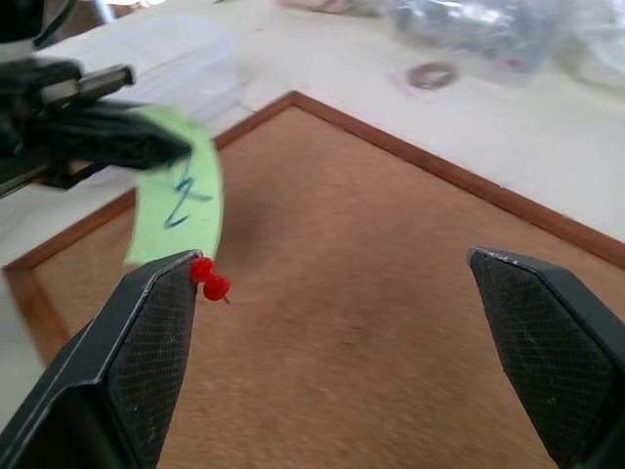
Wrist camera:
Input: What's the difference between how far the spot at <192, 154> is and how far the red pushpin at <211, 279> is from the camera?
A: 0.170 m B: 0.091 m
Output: B
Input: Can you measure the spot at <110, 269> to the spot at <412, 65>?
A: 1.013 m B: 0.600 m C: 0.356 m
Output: C
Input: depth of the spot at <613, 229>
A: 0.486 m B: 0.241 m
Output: B
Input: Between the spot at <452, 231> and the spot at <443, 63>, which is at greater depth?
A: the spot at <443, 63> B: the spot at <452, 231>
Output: A
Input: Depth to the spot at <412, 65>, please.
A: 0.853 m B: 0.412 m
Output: B
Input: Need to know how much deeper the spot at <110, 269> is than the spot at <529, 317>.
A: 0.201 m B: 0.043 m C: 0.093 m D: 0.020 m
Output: A
